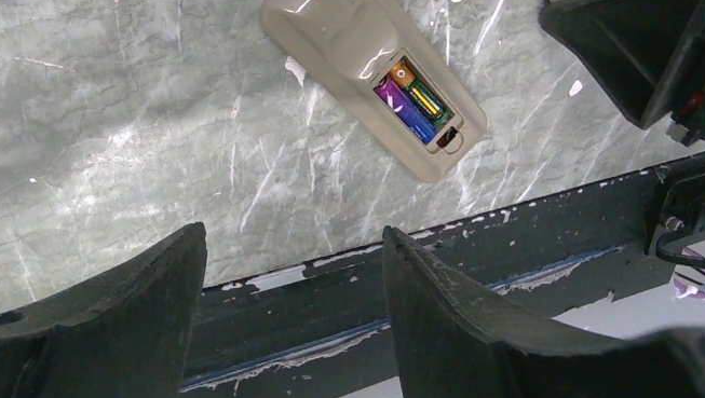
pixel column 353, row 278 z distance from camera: 288 mm
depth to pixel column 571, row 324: 402 mm
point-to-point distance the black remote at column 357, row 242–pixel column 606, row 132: no black remote in view
